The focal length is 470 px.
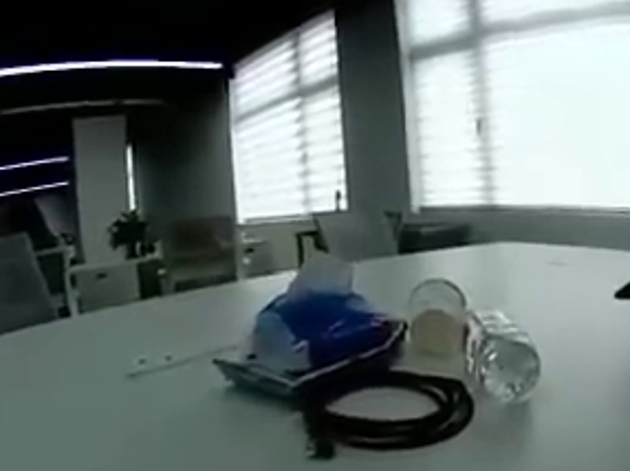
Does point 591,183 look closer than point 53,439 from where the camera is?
No

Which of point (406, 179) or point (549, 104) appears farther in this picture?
point (406, 179)

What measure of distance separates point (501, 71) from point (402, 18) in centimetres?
102.3

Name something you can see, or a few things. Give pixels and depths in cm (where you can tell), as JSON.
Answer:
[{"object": "coiled black cable", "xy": [384, 410]}, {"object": "paper cup", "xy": [437, 315], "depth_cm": 48.9}, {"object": "clear plastic bottle", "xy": [505, 357]}, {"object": "blue tissue pack", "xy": [313, 333], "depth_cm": 42.7}]

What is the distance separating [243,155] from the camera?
16.927 ft

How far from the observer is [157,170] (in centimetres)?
623.9

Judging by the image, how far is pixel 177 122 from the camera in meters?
6.099

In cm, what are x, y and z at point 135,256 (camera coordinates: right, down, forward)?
(-145.4, 11.9, 358.9)

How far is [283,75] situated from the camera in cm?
450.8

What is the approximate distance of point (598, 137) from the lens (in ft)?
6.860

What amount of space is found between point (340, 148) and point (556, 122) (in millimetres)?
1951

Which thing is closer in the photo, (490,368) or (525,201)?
(490,368)

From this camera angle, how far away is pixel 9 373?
53.9 centimetres

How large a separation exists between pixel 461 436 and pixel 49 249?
273.3 cm

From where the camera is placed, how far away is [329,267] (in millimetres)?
482

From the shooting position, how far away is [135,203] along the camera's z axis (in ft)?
20.286

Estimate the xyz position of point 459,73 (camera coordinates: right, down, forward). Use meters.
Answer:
(0.912, -1.112, 2.872)

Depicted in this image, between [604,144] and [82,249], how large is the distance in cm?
549.7
